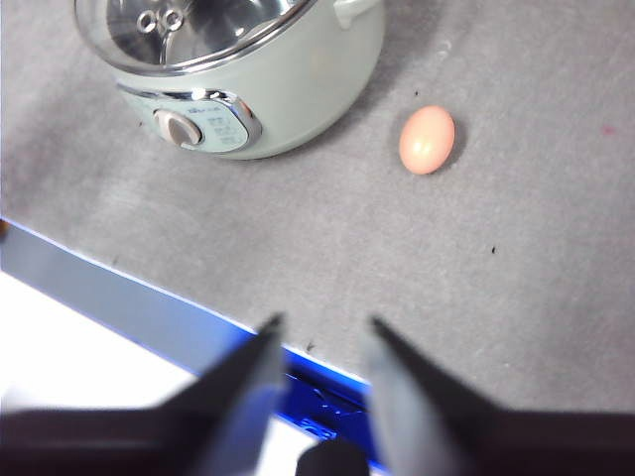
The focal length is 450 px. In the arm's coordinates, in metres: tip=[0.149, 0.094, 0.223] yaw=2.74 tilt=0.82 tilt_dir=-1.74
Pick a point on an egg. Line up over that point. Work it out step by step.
Egg: at (427, 139)
Where the gripper would land: (395, 391)
Gap right in the image ≈ 0.040 m
Gap up in the image ≈ 0.187 m
Image right, in the arm's axes = (cos(yaw), sin(yaw)) = (cos(2.74), sin(2.74)) = (-0.920, 0.391)
Image up, in the arm's axes = (-sin(yaw), cos(yaw)) = (-0.391, -0.920)
Move = gap right × image right + gap up × image up = 0.040 × (-0.920, 0.391) + 0.187 × (-0.391, -0.920) = (-0.110, -0.156) m
Goal = tip + move = (0.149, 0.094) + (-0.110, -0.156) = (0.039, -0.062) m
Distance to move = √((-0.110)² + (-0.156)²) = 0.191 m
Lined up to begin with (within 0.02 m)? 0.191 ≥ 0.02, so no
